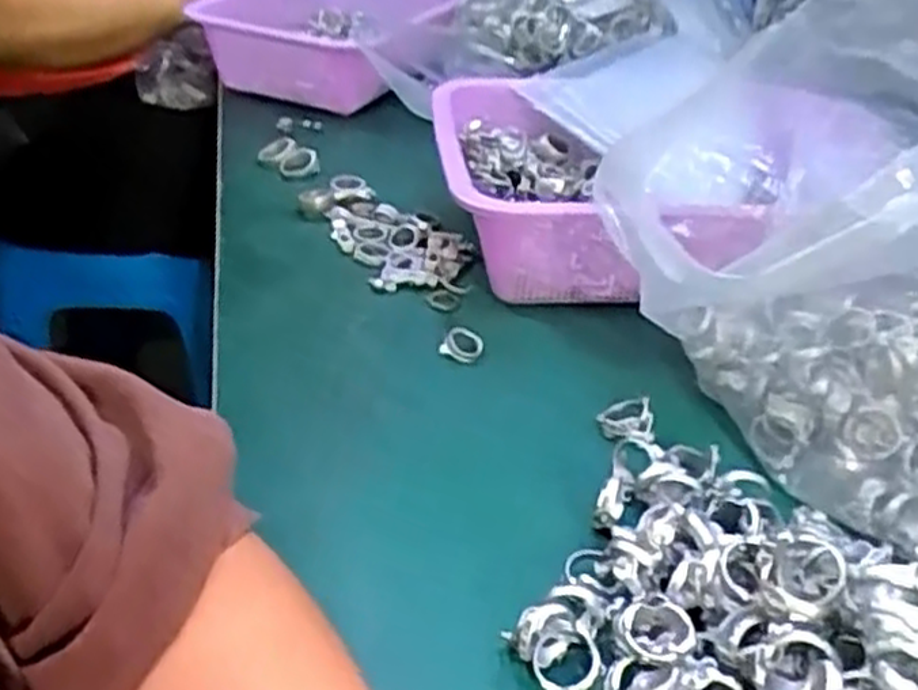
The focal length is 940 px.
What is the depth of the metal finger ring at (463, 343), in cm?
53.5
